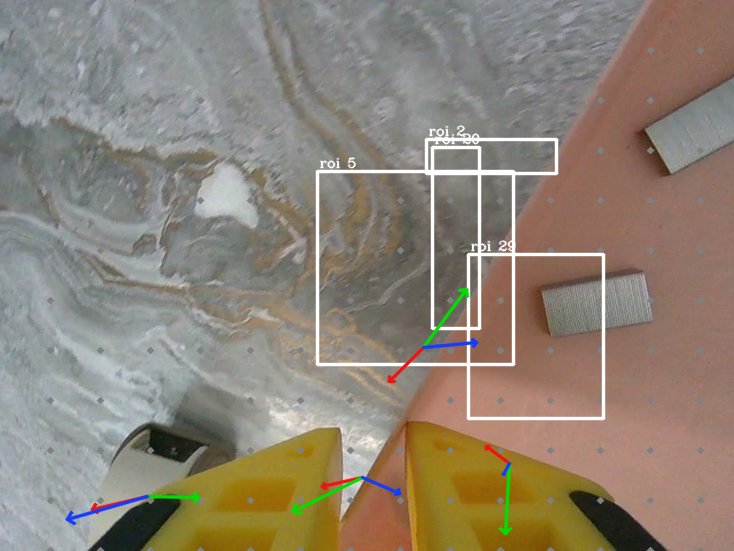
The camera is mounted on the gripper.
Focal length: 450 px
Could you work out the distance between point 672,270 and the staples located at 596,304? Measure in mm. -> 18 mm
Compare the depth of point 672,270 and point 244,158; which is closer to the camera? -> point 672,270
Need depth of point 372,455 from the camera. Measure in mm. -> 134 mm
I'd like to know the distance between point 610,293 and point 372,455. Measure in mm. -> 81 mm
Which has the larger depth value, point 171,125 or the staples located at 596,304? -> point 171,125
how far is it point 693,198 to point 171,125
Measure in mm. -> 142 mm
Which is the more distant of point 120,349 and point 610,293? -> point 120,349
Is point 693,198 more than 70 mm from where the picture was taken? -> yes
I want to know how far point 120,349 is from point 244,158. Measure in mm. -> 79 mm
